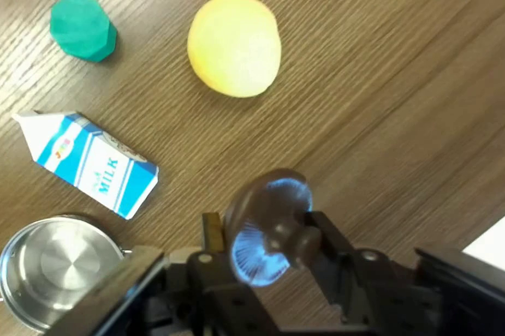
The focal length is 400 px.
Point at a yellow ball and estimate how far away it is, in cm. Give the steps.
Location: (233, 44)
Edge pixels: (187, 48), (280, 48)
Size in the image = 280 - 187 = 93 px
True size ≈ 6.0 cm
Distance from the camera = focal length × true size / size in the image = 400 × 6.0 / 93 = 25.8 cm
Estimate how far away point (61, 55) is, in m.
0.300
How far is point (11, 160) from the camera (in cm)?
31.7
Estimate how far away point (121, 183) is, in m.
0.279
